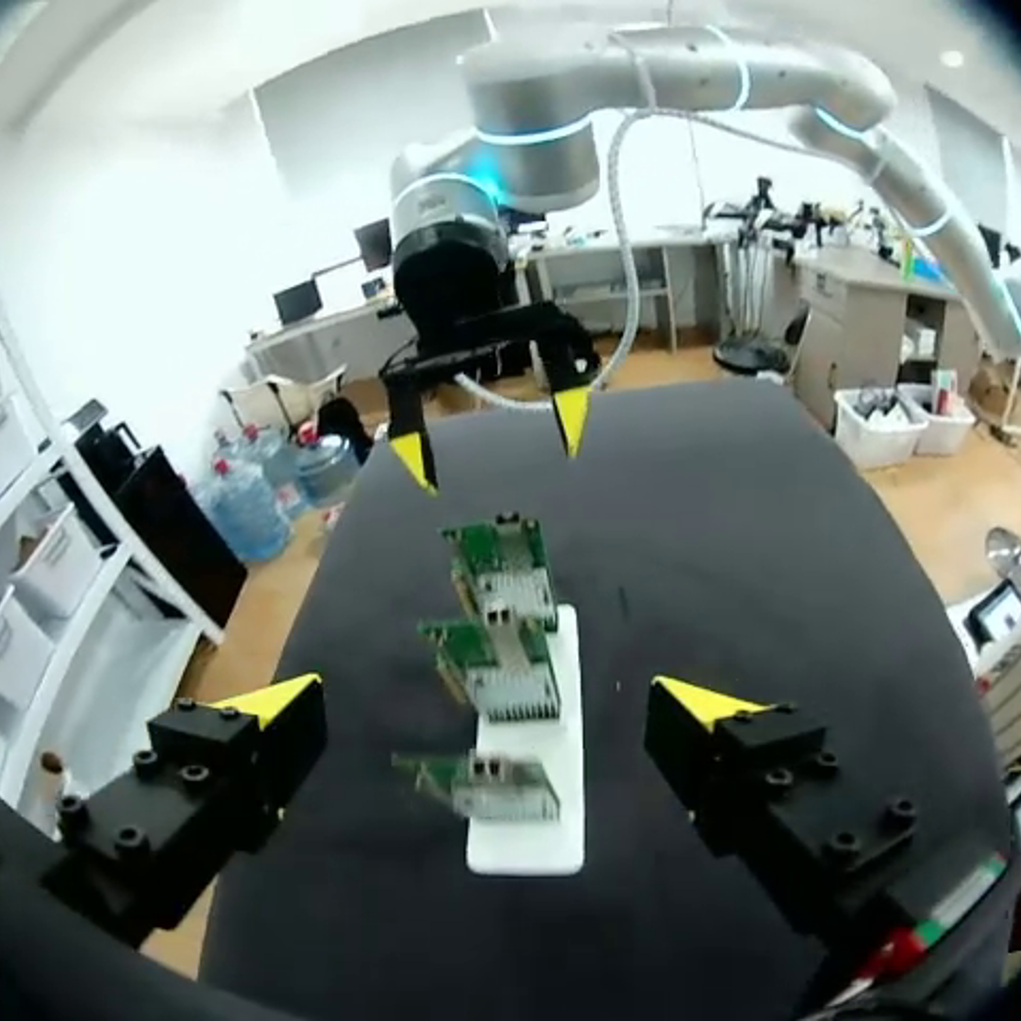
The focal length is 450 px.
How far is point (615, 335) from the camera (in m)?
2.66
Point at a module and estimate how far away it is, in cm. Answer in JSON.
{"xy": [498, 562], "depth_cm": 29.9}
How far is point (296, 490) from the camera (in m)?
1.95
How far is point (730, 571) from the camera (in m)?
0.38
